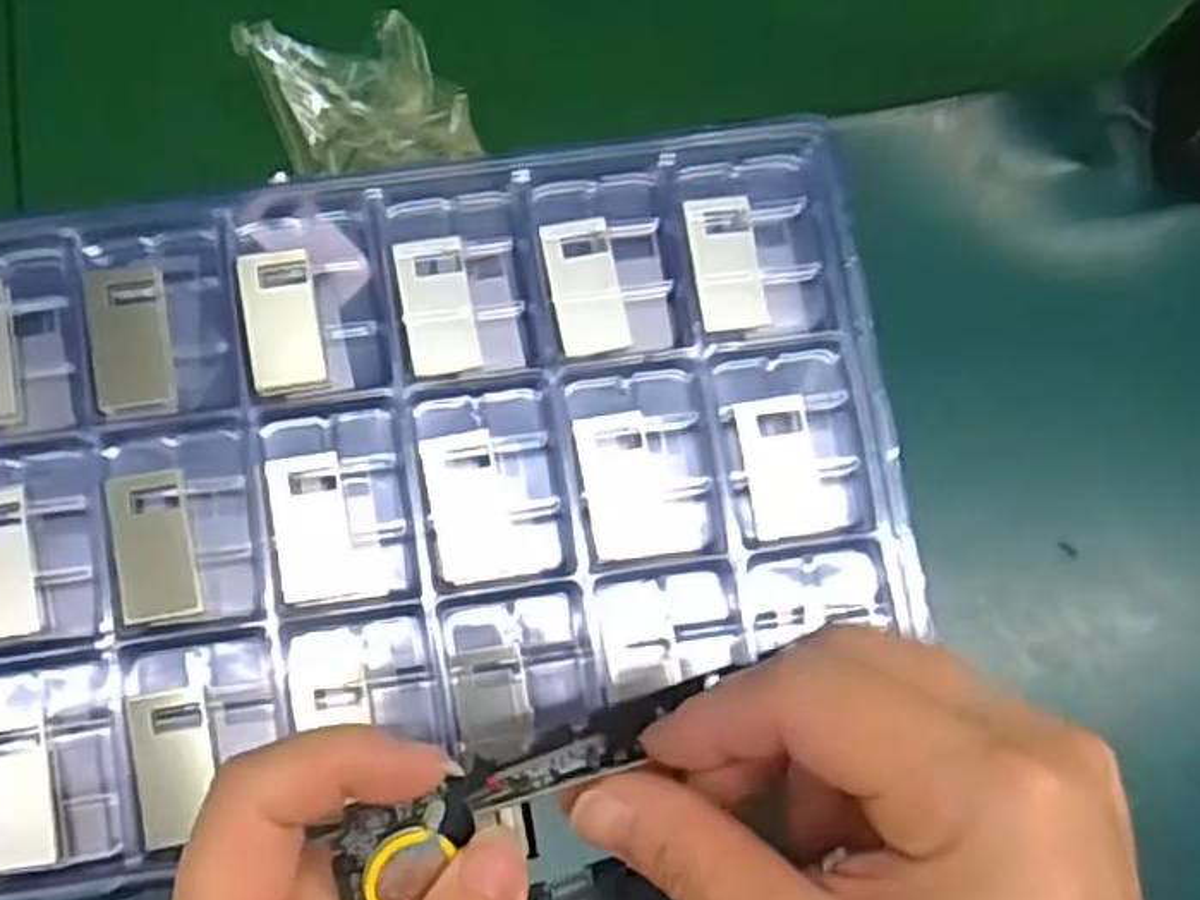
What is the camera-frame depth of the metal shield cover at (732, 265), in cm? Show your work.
Edge pixels: (715, 197), (738, 332)
Real size parallel to the image plane: about 4.4 cm
Apparent size = sqrt((738 - 715)^2 + (332 - 197)^2) = 137 px
Focal length: about 1050 px
Distance = focal length * real size / apparent size = 1050 * 4.4 / 137 = 33.7 cm
